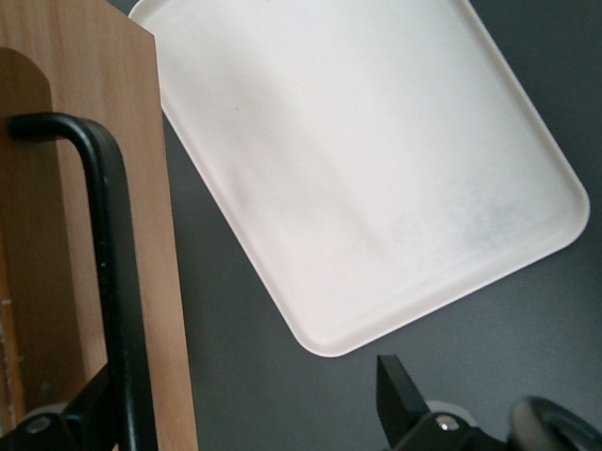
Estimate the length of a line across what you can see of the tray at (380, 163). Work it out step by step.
Real span: about 27.2 cm
Opposite edges: (215, 198), (490, 38)
Span in the image = sqrt((490 - 215)^2 + (198 - 38)^2) = 318 px
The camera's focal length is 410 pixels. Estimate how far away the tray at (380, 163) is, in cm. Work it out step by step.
Distance = focal length * real span / span in the image = 410 * 27.2 / 318 = 35.1 cm
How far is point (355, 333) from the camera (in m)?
0.38
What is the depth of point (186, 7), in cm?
38.6
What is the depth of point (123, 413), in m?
0.12
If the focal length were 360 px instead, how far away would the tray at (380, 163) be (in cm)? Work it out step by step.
Distance = focal length * real span / span in the image = 360 * 27.2 / 318 = 30.8 cm
